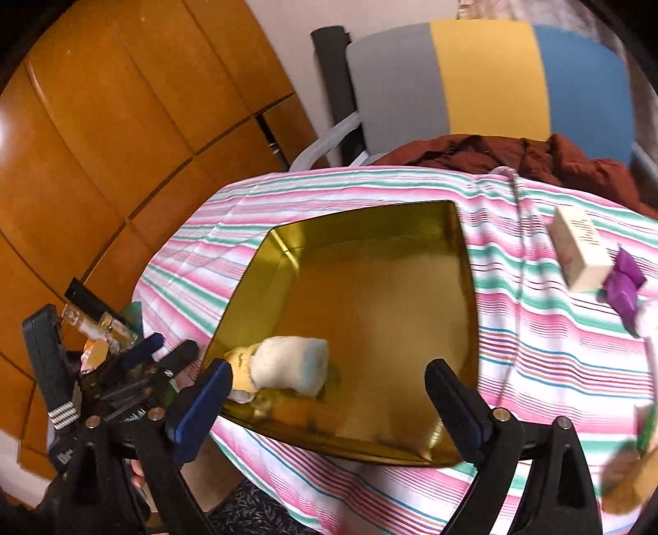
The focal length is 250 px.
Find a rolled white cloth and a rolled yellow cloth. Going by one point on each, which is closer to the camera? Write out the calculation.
Rolled white cloth: pixel (292, 366), depth ≈ 21.8 cm
Rolled yellow cloth: pixel (239, 362), depth ≈ 24.9 cm
Depths: 21.8 < 24.9
Closer: rolled white cloth
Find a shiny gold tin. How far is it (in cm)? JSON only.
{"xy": [370, 231], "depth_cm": 34.1}
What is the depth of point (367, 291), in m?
0.299
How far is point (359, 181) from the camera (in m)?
0.466
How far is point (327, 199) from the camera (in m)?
0.468
